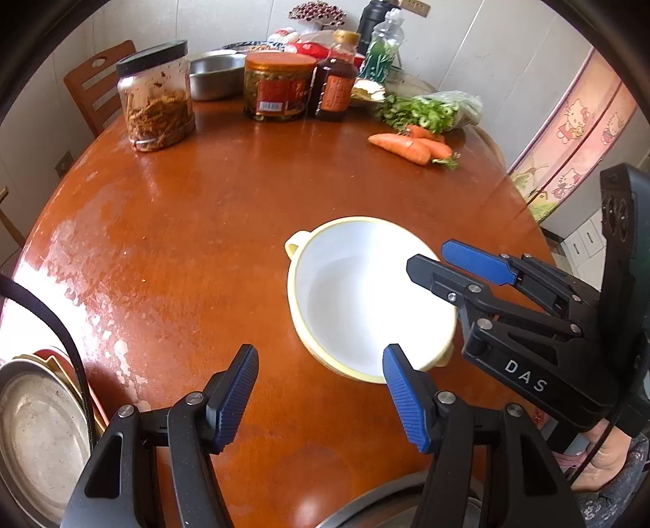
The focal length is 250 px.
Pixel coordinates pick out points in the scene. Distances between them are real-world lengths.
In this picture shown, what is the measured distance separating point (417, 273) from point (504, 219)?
312mm

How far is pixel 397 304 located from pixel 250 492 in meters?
0.171

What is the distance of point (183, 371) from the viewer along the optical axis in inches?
5.72

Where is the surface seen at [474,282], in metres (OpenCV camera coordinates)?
(0.079, 0.000, 0.113)

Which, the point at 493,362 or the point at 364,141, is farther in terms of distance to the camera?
the point at 364,141

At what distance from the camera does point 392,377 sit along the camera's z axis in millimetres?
102

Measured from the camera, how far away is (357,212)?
9.52 inches

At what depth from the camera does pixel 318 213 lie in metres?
0.231

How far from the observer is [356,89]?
0.385 m

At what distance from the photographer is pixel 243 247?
0.650 ft

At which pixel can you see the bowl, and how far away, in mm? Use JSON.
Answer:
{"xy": [358, 301], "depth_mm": 180}

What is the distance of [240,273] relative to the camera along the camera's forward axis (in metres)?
0.187

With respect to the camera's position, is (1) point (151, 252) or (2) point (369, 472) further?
(1) point (151, 252)

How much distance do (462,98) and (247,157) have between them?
56.9 centimetres

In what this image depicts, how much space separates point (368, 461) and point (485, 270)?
6.19 inches

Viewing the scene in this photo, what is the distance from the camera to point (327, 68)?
9.73 inches

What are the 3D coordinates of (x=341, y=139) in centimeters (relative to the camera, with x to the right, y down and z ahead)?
(2.7, -19.9, 30.4)

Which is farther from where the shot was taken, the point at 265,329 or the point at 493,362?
the point at 265,329
